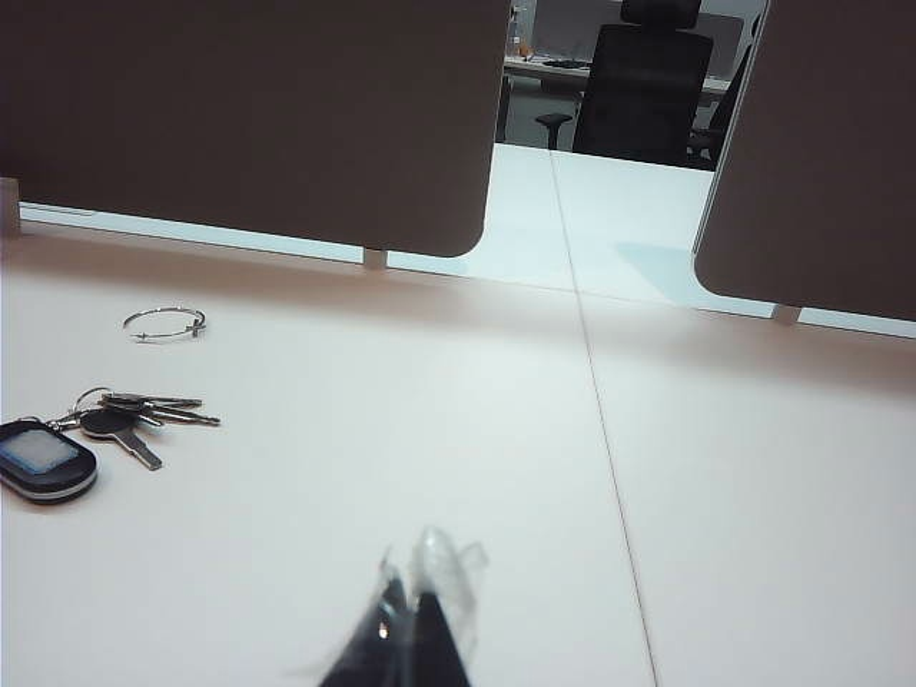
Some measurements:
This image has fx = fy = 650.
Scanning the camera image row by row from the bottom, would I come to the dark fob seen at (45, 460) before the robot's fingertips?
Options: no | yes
no
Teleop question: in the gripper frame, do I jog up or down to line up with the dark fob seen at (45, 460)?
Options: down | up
down
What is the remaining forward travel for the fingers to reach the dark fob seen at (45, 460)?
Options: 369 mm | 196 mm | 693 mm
196 mm
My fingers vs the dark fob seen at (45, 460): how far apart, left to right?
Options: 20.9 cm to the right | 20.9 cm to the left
20.9 cm to the left
